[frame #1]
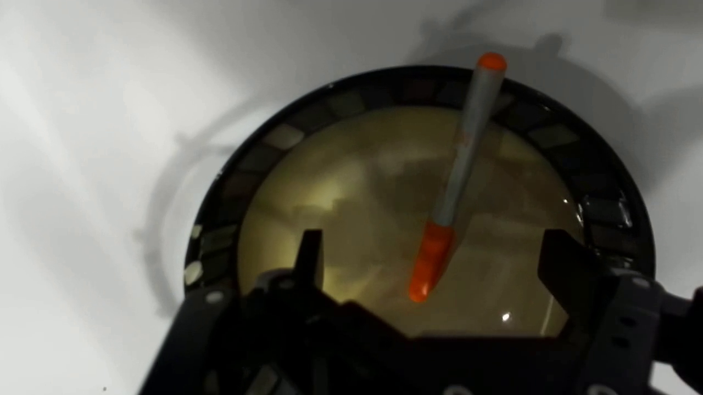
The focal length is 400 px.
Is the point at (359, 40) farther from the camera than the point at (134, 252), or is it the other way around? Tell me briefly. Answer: The point at (134, 252), by depth.
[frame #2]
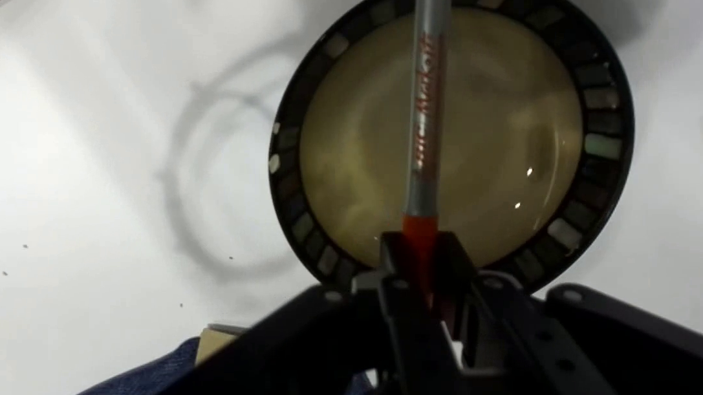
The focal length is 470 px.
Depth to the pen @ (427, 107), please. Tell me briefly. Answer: About 15.8 centimeters from the camera.
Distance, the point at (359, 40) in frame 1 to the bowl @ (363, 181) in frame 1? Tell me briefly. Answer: Around 6.7 centimeters.
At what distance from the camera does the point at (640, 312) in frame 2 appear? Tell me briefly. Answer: Roughly 11.7 centimeters from the viewpoint.
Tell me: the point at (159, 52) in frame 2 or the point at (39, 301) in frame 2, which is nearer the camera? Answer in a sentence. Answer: The point at (159, 52) in frame 2 is in front.
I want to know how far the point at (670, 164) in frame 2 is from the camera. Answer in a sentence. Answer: It's about 34.7 centimeters away.
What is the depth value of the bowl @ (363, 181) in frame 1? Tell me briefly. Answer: 19.7 centimeters.
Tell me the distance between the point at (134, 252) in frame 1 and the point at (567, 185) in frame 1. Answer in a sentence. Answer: I'd say 23.2 centimeters.
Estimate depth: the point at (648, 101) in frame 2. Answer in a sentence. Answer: The point at (648, 101) in frame 2 sits about 32.7 centimeters away.
